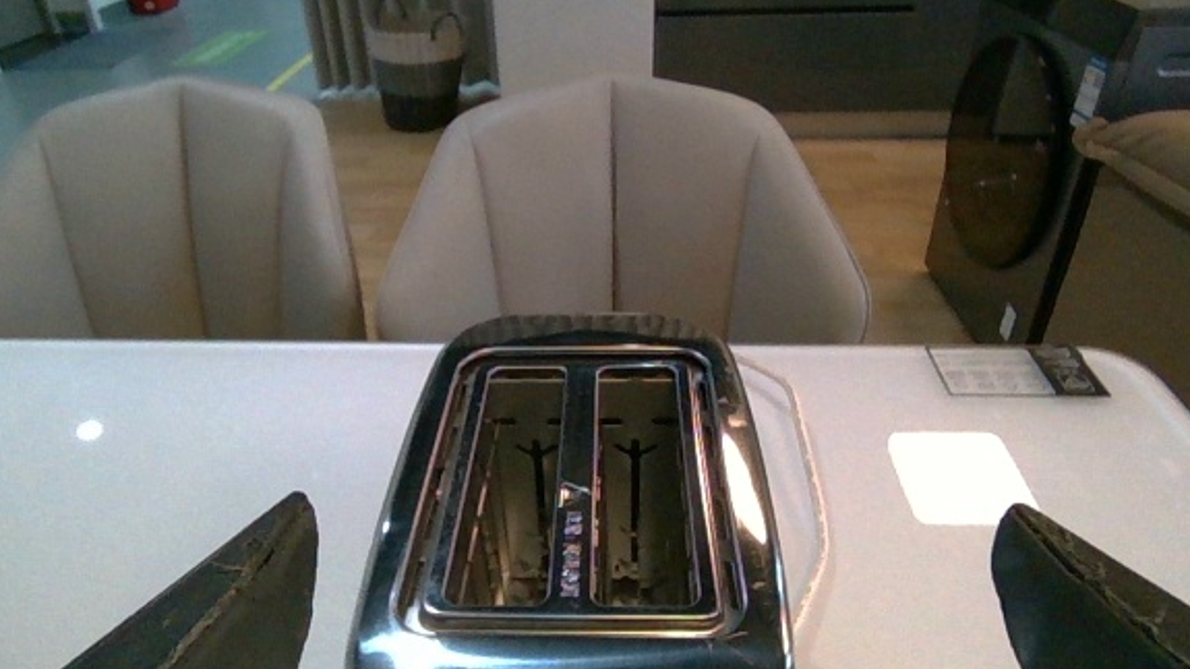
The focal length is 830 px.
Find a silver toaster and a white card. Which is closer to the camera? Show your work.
Silver toaster: pixel (576, 543), depth ≈ 30.9 cm
White card: pixel (959, 477), depth ≈ 62.2 cm
Comparison: 30.9 < 62.2
Answer: silver toaster
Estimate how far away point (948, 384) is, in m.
0.716
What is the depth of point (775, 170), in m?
0.872
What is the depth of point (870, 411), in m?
0.691
